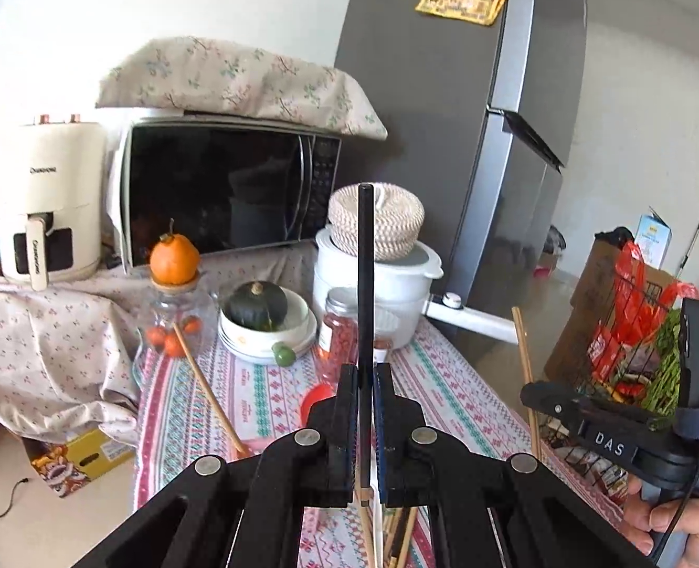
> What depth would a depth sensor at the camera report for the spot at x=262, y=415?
41.5 cm.
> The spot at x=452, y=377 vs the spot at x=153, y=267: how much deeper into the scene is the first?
14.6 cm.
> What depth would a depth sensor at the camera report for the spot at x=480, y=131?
61.1 cm.
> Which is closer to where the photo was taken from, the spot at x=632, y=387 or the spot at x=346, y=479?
The spot at x=346, y=479.
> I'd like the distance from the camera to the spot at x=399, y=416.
8.7 cm.
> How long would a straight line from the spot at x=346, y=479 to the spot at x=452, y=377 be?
54.8 cm.
